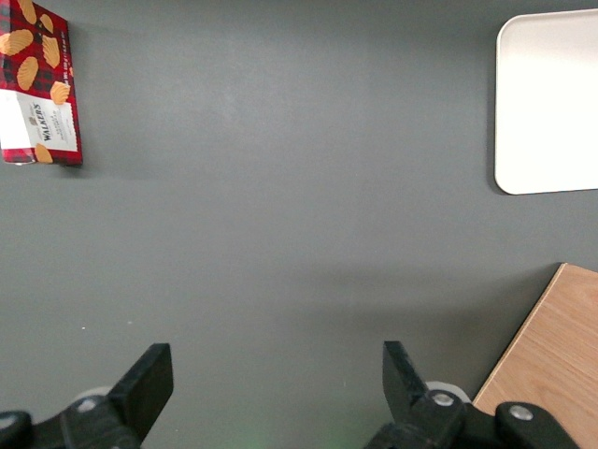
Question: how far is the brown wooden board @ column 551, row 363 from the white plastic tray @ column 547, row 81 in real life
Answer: 42.5 cm

